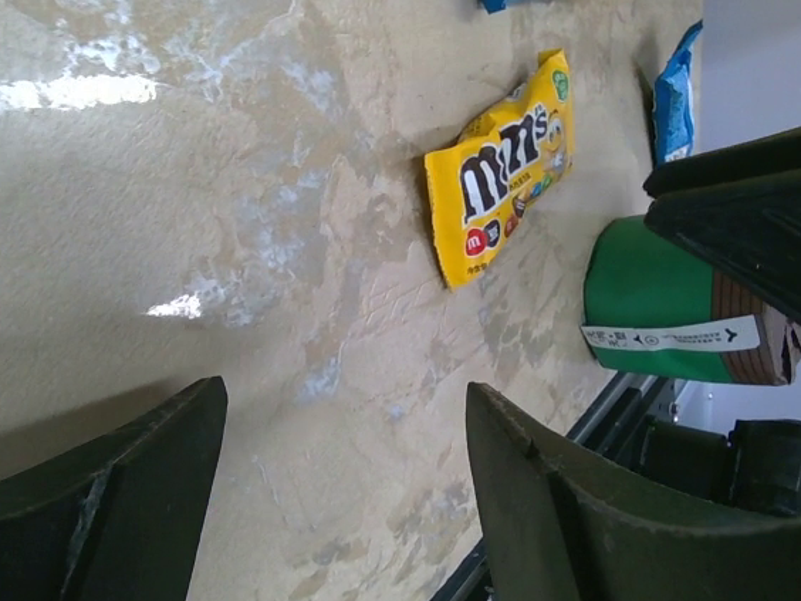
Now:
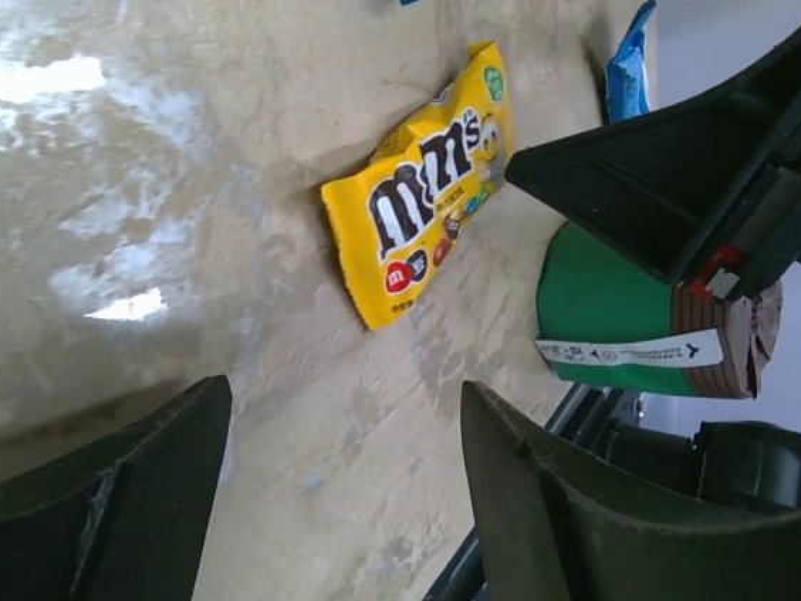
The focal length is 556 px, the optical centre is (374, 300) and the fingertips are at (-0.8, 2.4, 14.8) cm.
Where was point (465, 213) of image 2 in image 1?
[530, 196]
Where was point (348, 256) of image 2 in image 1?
[439, 218]
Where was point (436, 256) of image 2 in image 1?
[507, 228]
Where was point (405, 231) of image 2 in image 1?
[484, 202]
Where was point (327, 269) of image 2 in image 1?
[418, 229]
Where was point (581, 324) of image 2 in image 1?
[626, 310]
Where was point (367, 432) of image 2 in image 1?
[439, 379]
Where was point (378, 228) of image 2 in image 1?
[464, 196]
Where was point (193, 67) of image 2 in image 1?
[334, 51]
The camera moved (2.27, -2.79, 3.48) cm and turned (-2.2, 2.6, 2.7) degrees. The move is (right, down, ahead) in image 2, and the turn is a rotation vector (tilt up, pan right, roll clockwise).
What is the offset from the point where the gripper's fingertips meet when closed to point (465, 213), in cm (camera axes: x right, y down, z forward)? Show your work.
In image 1: (530, 196)
Lens distortion: small
With the camera's turn undone = (530, 196) rotated by (2.2, -2.6, -2.7) degrees = (499, 168)
Parallax in y = 168 − 213 = -45 px
Pixels from centre = 168 − 300 = -132 px
Depth = (focal length × move down − pixels from centre × move ahead) ÷ parallax = (556 × (-2.79) − (-132) × 3.48) ÷ (-45) = (-1551.24 − (-459.36)) ÷ (-45) = -1091.88 ÷ (-45) = 24.3 cm
Right of the camera = (x − centre x) × depth ÷ focal length = (465 − 374) × 24.3 ÷ 556 = 4.0 cm
Down from the camera = (y − centre y) × depth ÷ focal length = (213 − 300) × 24.3 ÷ 556 = -3.8 cm
Offset = (right, down, depth) − fingertips = (4.0, -3.8, 24.3) − (-0.8, 2.4, 14.8) = (4.8, -6.2, 9.5) cm
Is that point where the fingertips would close? no
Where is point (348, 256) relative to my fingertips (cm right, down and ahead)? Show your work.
In image 1: (439, 218)
Lens distortion: small
With the camera's turn undone = (439, 218) rotated by (2.2, -2.6, -2.7) degrees = (409, 194)
Parallax in y = 194 − 256 = -62 px
Pixels from centre = 194 − 300 = -106 px
Depth = (focal length × move down − pixels from centre × move ahead) ÷ parallax = (556 × (-2.79) − (-106) × 3.48) ÷ (-62) = (-1551.24 − (-368.88)) ÷ (-62) = -1182.36 ÷ (-62) = 19.1 cm
Right of the camera = (x − centre x) × depth ÷ focal length = (348 − 374) × 19.1 ÷ 556 = -0.9 cm
Down from the camera = (y − centre y) × depth ÷ focal length = (256 − 300) × 19.1 ÷ 556 = -1.5 cm
Offset = (right, down, depth) − fingertips = (-0.9, -1.5, 19.1) − (-0.8, 2.4, 14.8) = (-0.1, -3.9, 4.3) cm
Is that point where the fingertips would close? no
